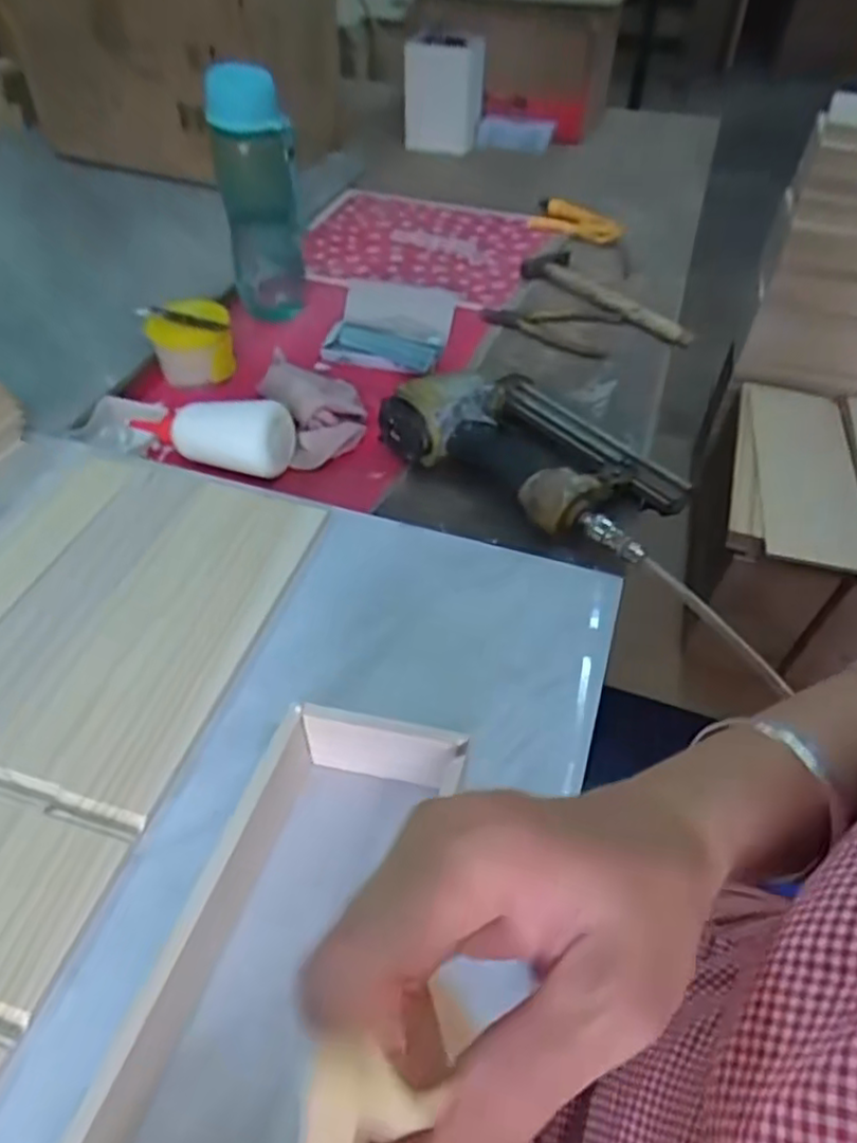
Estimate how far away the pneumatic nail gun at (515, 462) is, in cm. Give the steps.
Endpoints: (408, 381), (675, 515)
Actual span: about 25.6 cm
Apparent span = sqrt((675 - 408)^2 + (515 - 381)^2) = 299 px
Focal length: about 710 px
Distance = focal length * actual span / apparent span = 710 * 25.6 / 299 = 60.8 cm
